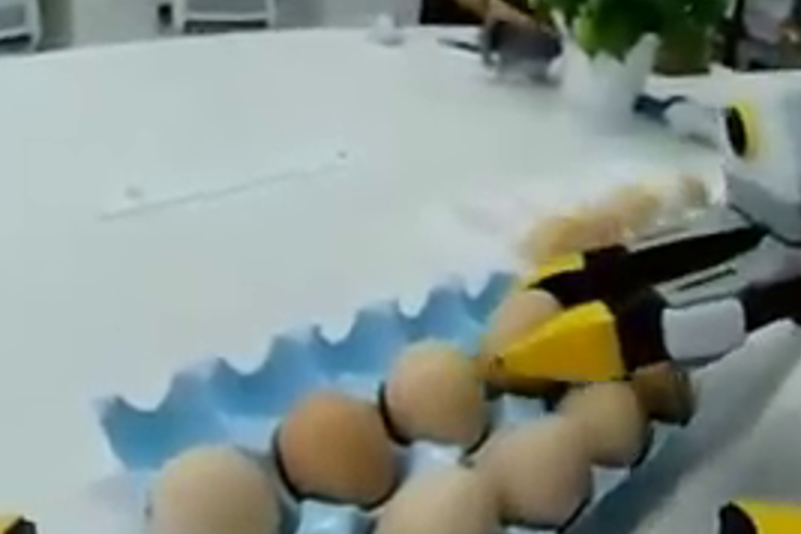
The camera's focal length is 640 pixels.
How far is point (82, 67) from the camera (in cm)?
81.8
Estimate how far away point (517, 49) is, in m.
1.004
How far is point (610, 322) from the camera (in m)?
0.228
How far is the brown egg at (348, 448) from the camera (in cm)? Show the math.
Physical span ~ 4.1 cm
Edge pixels: (277, 448), (394, 448)
Span in pixels = 394 - 277 = 117 px
Distance from the camera = focal length * physical span / span in pixels = 640 * 4.1 / 117 = 22.4 cm
